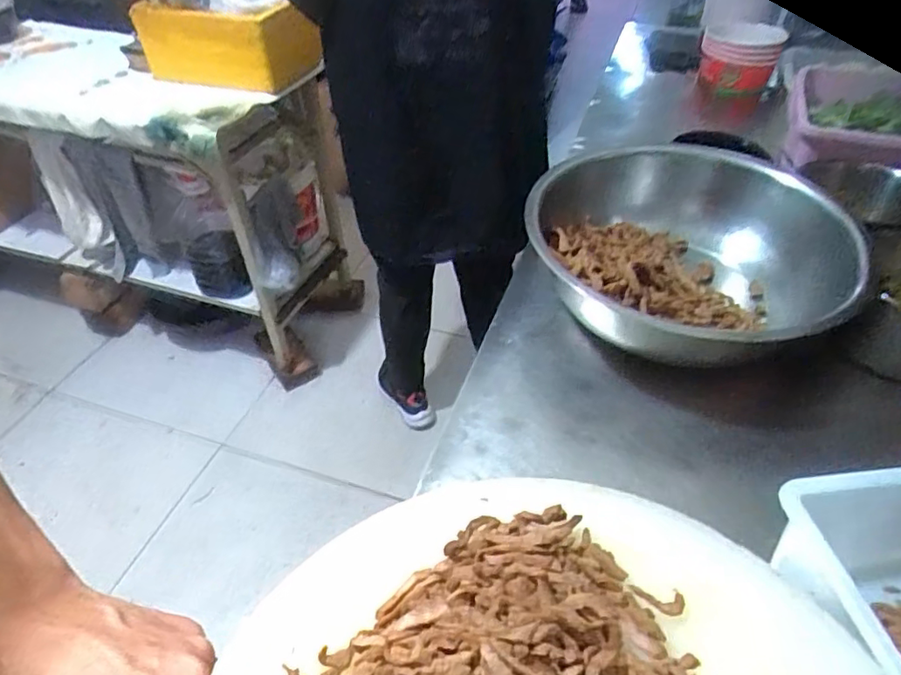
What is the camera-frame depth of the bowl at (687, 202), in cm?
70.6
